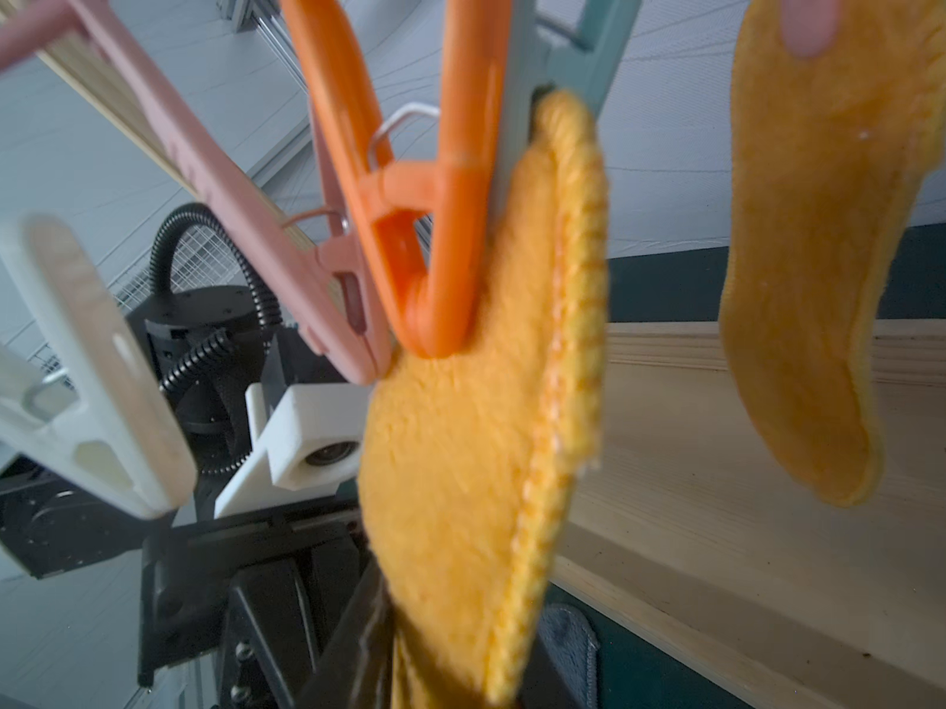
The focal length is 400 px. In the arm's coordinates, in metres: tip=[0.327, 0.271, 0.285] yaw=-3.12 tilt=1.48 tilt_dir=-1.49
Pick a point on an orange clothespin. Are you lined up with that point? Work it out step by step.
Orange clothespin: at (392, 190)
Going straight down, the gripper lands at: (430, 573)
Offset right in the picture ≈ 0.041 m, after correcting for the viewing angle (in raw pixels, the point is left of the landing spot)
Offset up in the picture ≈ 0.010 m
Picture right, in the arm's axes = (cos(yaw), sin(yaw)) = (cos(-3.12), sin(-3.12)) = (-1.000, -0.022)
Picture up, in the arm's axes = (-sin(yaw), cos(yaw)) = (0.022, -1.000)
Move = offset right × picture right + offset up × picture up = 0.041 × (-1.000, -0.022) + 0.010 × (0.022, -1.000) = (-0.041, -0.011) m
Goal = tip + move = (0.327, 0.271) + (-0.041, -0.011) = (0.286, 0.260) m
Length of the move = √((-0.041)² + (-0.011)²) = 0.042 m
Lined up (within 0.02 m)? 0.042 ≥ 0.02, so no
